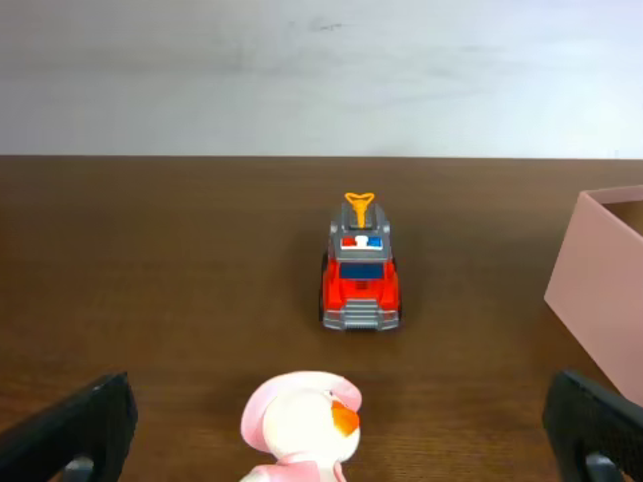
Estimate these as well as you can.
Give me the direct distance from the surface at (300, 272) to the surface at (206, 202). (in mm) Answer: About 183 millimetres.
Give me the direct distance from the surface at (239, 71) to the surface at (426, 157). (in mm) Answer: About 281 millimetres.
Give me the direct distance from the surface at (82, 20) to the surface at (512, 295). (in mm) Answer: About 601 millimetres.
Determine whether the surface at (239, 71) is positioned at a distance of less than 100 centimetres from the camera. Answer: Yes.
